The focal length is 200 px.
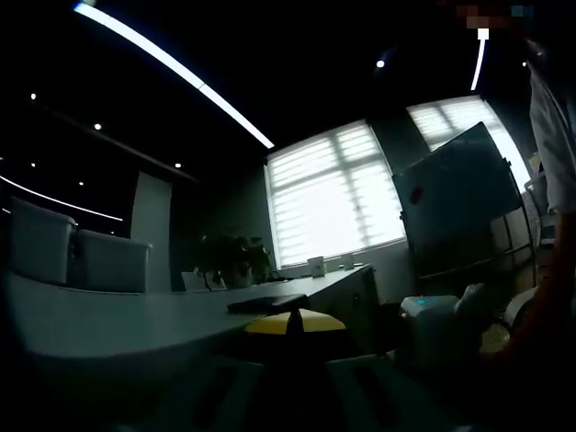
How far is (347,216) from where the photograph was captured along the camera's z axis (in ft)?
7.098

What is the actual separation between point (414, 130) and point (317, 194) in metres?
1.585

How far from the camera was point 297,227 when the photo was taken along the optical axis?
95.22 inches

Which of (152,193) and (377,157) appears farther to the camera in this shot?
(152,193)

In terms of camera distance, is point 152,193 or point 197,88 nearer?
point 197,88

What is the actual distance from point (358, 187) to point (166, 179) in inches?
124.51

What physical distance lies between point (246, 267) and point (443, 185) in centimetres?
124.2

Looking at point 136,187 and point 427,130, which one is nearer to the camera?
point 427,130

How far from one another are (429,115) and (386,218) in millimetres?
1665

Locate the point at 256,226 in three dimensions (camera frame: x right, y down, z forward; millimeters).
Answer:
(-431, 145, 2659)

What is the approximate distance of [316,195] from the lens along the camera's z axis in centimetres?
239.9

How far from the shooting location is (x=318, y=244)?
2252 millimetres

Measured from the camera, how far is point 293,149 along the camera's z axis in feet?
9.000

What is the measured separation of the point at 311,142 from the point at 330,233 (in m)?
1.312

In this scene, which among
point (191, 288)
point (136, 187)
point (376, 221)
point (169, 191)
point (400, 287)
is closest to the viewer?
point (191, 288)

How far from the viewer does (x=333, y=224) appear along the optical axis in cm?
221.5

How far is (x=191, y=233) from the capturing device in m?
3.218

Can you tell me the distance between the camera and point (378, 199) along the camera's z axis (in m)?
2.043

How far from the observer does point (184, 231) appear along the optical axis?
3.133 meters

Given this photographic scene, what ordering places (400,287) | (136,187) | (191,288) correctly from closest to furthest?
(191,288) < (400,287) < (136,187)

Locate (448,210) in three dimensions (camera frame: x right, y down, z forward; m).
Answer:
(0.979, -0.040, 0.886)

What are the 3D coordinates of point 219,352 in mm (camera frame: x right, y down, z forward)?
(-32, 61, 68)

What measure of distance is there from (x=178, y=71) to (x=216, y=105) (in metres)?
0.593
